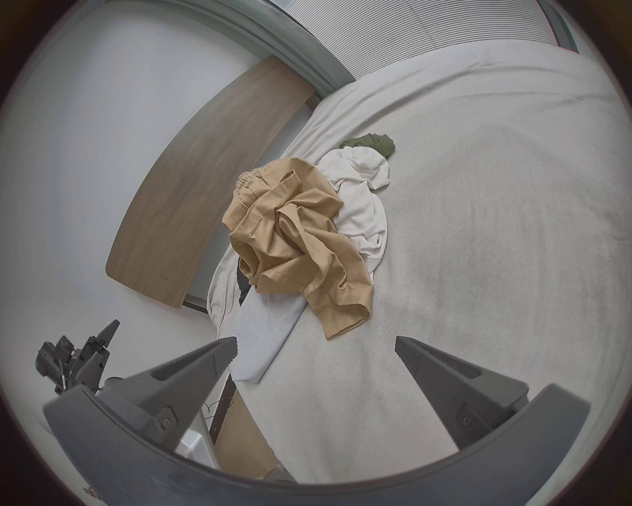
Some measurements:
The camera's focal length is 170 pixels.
* **farther target (point (345, 381), point (175, 229)):** point (175, 229)
* **depth of point (472, 254):** 143 millimetres
* **depth to point (221, 313):** 529 millimetres
